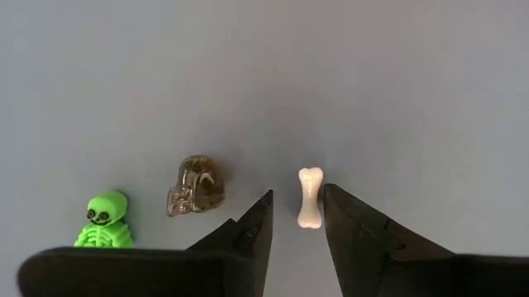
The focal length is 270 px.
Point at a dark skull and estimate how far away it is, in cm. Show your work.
Position in the image: (197, 183)
Endpoints: (189, 156), (197, 212)
Span in pixels = √((197 − 189)² + (212 − 156)²) = 57 px
True span ≈ 2.2 cm
Distance from the camera = focal length × true span ÷ span in pixels = 270 × 2.2 ÷ 57 = 10.4 cm
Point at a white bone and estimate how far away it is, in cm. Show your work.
Position in the image: (308, 196)
Endpoints: (309, 228), (310, 167)
Span in pixels = √((310 − 309)² + (228 − 167)²) = 61 px
True span ≈ 2.5 cm
Distance from the camera = focal length × true span ÷ span in pixels = 270 × 2.5 ÷ 61 = 11.1 cm
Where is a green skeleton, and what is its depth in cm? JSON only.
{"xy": [105, 220], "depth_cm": 10.2}
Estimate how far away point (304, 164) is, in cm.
11.2
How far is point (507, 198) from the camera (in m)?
0.119
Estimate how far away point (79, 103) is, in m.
0.104
